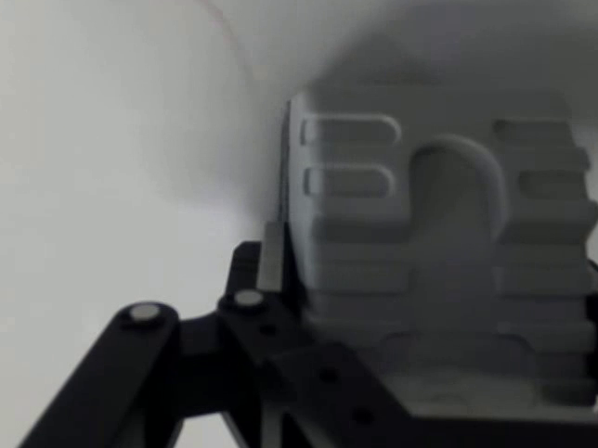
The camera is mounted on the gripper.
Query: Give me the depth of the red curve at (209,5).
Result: 16.0 cm
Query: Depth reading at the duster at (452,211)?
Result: 13.6 cm
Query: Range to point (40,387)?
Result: 18.4 cm
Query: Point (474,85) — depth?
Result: 17.8 cm
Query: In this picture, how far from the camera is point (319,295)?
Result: 13.1 cm
